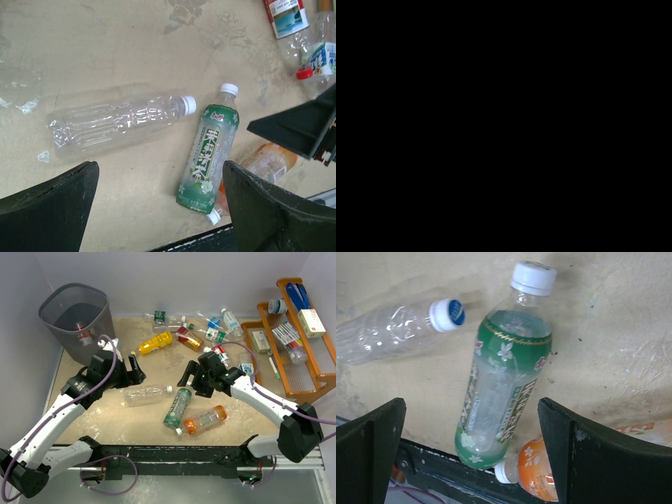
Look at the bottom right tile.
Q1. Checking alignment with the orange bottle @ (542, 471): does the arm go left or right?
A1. Right

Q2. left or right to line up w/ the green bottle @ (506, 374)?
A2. Right

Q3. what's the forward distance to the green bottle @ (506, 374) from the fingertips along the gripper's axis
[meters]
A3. ~0.036 m

